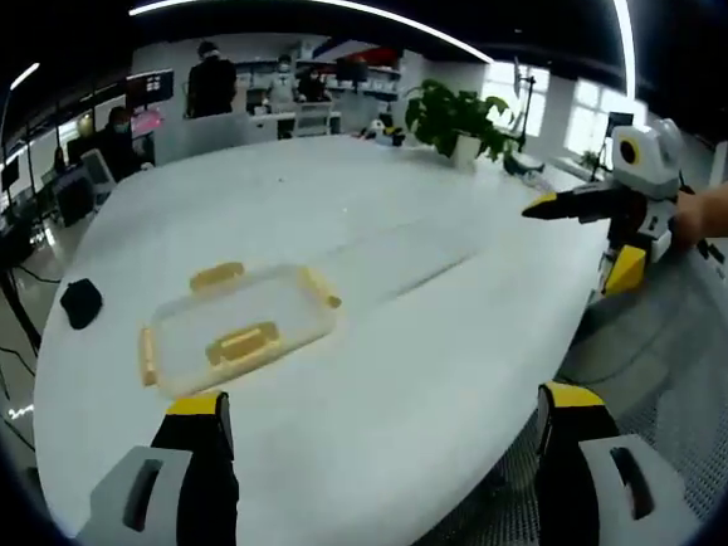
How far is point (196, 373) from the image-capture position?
0.585ft

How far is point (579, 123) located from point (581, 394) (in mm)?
5485

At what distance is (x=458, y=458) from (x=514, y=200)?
636 mm

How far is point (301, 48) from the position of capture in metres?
3.497

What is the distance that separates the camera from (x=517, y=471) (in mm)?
128

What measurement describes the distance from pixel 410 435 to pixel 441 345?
0.091 meters

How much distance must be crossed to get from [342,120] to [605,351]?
9.999 feet

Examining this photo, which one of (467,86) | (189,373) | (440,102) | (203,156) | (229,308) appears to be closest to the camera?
(189,373)

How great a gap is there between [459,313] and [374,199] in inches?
11.83

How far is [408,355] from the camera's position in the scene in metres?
0.215

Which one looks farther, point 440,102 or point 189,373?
point 440,102

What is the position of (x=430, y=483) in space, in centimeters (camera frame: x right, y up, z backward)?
(3.9, -13.5, -12.8)

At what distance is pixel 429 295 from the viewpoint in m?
0.278

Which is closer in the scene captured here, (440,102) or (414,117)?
(440,102)

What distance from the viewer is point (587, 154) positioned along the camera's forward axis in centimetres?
283.2

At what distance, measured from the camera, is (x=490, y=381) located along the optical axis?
192 mm

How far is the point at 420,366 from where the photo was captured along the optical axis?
20.5 centimetres

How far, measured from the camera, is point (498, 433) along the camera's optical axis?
0.503 feet

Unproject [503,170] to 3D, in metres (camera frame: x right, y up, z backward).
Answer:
(0.549, 0.410, -0.904)

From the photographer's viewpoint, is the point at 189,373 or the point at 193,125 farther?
the point at 193,125

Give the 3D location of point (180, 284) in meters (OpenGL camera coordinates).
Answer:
(-0.216, -0.015, -0.260)

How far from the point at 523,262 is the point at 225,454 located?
408 millimetres

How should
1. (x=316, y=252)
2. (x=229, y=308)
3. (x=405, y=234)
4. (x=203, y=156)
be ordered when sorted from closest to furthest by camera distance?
(x=229, y=308)
(x=316, y=252)
(x=405, y=234)
(x=203, y=156)
